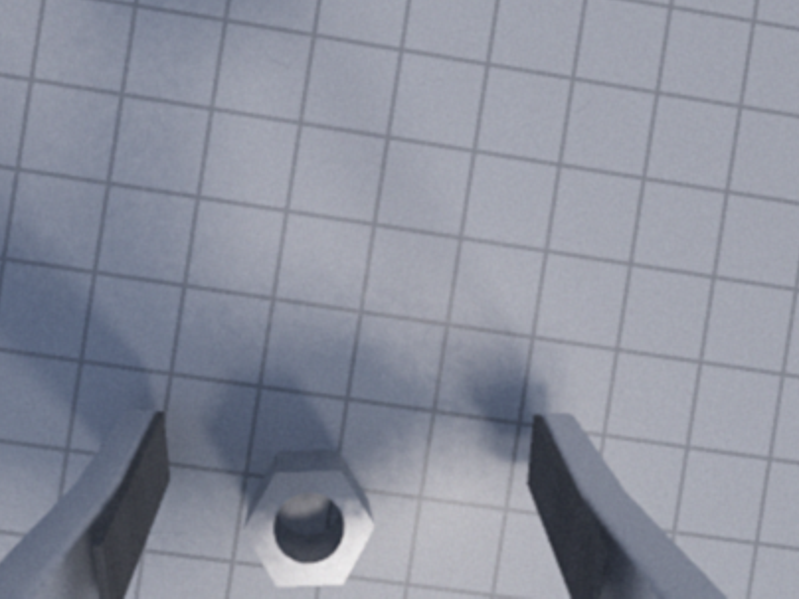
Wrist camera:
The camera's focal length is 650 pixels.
- Is the nut higher or lower than the gripper's aim point in the wrist camera, and by what distance? A rough figure will do.
- Down: 2 centimetres.
- Is point [675, 101] higher or lower than the gripper's aim point in the wrist camera, and by what distance? A rough figure will do.
- Up: 8 centimetres.
- Is point [467, 303] higher or lower than the gripper's aim point in the wrist camera, and by what distance? A rough figure will do.
- Up: 3 centimetres.
- Need the left-right offset of point [675, 101] wrt the fingertips. A rough figure will do.
- Right: 8 centimetres.
- Sideways adjustment for point [467, 303]? A rough figure will do.
- Right: 3 centimetres.
- What forward distance along the approach axis separates the fingertips from point [675, 101]? A rough figure will do.
- 4 centimetres.
